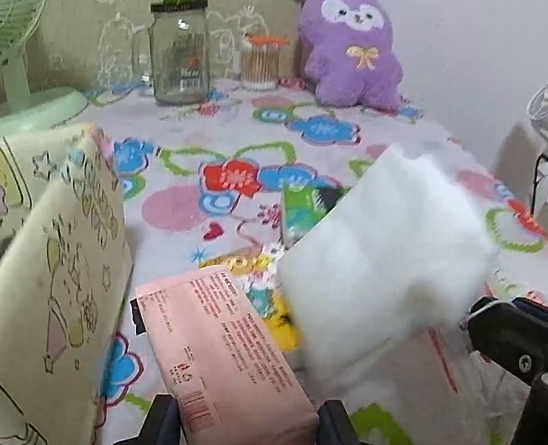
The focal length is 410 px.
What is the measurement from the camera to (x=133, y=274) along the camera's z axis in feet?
0.80

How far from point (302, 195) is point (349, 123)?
9.39 inches

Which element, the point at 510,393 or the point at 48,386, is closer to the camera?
the point at 48,386

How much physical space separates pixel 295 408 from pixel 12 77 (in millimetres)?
572

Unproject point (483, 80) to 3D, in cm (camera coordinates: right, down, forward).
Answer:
(39.9, -28.9, 68.2)

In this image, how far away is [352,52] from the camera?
0.51 meters

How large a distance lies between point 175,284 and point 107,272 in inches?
2.00

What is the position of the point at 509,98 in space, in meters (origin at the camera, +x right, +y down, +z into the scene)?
(0.472, -0.272, 0.705)

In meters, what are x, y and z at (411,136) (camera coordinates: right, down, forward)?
(0.165, -0.108, 0.468)

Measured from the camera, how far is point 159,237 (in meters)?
0.28

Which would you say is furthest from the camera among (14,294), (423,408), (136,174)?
(136,174)

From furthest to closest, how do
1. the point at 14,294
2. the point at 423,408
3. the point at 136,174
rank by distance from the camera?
1. the point at 136,174
2. the point at 423,408
3. the point at 14,294

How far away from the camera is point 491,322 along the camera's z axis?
117 mm

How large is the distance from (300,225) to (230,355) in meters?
0.14

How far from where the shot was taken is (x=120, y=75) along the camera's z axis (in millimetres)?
610

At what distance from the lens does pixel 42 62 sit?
1.853ft

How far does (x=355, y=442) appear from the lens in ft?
0.28

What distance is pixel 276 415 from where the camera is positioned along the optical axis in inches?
4.26

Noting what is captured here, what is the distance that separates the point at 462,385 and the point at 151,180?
0.28 meters

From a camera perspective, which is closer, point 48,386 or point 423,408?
point 48,386

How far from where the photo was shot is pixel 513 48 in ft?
2.12

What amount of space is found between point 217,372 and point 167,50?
0.45 metres
